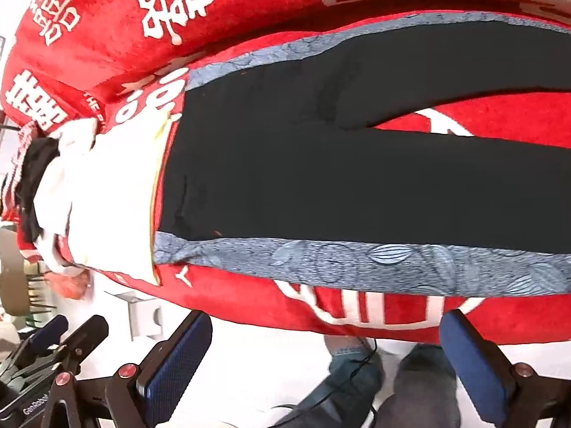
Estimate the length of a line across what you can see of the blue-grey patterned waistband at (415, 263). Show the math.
Physical span: about 5.1 cm
Endpoints: (414, 294), (417, 244)
Apparent span = sqrt((417 - 414)^2 + (294 - 244)^2) = 50 px
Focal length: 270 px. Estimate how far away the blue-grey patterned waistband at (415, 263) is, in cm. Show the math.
Depth = focal length * physical span / apparent span = 270 * 5.1 / 50 = 27.5 cm
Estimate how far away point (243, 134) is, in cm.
33.8
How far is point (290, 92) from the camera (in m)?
0.332
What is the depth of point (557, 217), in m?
0.199
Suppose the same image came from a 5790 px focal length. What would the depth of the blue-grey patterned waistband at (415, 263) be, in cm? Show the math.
Depth = focal length * physical span / apparent span = 5790 * 5.1 / 50 = 590.6 cm
